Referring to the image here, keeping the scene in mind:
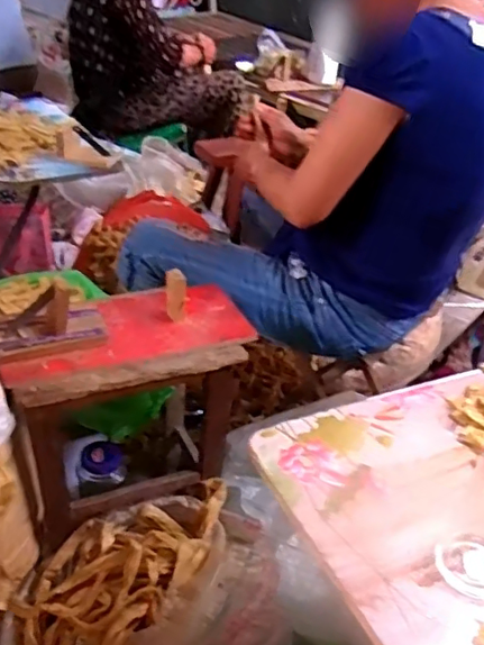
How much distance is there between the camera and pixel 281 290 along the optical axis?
44.37 inches

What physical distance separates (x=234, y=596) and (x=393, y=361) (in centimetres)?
79.4

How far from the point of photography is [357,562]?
23.10 inches

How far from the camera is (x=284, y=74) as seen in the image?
234.5 centimetres

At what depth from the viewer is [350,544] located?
0.603m

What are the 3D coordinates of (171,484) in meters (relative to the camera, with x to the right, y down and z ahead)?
(-0.119, 0.275, 1.052)

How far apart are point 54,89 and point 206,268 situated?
183.7 cm

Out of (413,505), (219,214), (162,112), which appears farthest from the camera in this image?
(162,112)

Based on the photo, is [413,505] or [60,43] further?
[60,43]

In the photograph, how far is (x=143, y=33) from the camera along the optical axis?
1981mm

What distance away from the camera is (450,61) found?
93.6cm

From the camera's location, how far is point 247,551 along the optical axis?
37.20 inches

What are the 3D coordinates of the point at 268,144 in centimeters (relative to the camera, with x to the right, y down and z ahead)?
(4.7, -33.2, 128.5)

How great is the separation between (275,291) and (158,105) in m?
1.176

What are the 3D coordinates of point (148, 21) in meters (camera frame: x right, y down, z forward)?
(-0.276, -0.855, 1.962)

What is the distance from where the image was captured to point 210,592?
0.847m

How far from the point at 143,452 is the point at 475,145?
32.79 inches

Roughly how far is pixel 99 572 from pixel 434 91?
0.830 metres

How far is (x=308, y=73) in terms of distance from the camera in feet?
7.924

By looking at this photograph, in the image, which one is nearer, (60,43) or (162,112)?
(162,112)

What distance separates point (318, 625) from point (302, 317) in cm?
50.1

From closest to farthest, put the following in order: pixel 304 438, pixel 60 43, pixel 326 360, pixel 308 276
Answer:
pixel 304 438
pixel 308 276
pixel 326 360
pixel 60 43

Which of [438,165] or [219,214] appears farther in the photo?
[219,214]
